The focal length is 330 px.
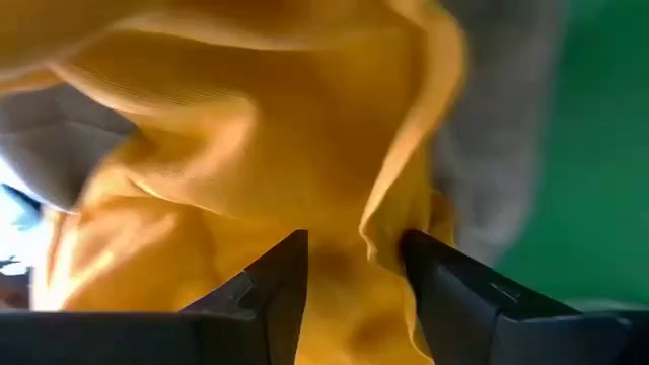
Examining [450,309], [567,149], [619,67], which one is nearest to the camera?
[450,309]

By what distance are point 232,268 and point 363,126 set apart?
77 millimetres

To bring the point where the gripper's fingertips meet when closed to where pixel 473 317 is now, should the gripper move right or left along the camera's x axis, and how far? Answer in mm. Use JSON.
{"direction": "right", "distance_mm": 18}

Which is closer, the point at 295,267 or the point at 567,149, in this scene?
the point at 295,267

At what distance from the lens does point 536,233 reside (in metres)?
0.142

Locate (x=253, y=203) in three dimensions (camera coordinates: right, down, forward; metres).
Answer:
(-0.026, 0.006, 0.117)

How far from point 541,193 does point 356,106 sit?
8.5 cm

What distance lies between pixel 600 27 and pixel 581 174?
0.054m

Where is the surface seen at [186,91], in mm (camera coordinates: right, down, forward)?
(-48, -32, 111)

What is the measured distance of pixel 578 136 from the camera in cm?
11.4

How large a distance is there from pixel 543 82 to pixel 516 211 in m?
0.058

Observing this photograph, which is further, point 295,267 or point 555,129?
point 555,129

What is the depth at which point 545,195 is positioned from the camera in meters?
0.132

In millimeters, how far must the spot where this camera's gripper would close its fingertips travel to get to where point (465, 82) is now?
66

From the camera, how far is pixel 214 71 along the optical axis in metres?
0.110

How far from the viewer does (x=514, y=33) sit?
0.325 ft

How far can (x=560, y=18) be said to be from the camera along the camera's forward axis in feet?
0.310

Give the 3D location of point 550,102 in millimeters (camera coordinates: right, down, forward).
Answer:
(75, -28, 110)

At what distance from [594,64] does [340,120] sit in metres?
0.079

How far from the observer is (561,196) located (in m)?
0.130

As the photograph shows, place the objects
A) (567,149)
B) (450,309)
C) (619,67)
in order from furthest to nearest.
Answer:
(567,149) > (619,67) > (450,309)

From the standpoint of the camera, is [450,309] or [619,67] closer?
[450,309]

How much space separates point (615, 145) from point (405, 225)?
79 millimetres

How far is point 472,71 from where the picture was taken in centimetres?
11.0

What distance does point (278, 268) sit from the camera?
7.6 cm

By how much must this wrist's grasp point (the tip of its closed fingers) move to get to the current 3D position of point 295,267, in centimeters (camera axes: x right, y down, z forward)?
(-1.8, 0.1, -2.8)

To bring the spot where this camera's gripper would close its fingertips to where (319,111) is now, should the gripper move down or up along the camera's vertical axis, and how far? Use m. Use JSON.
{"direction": "up", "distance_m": 0.044}
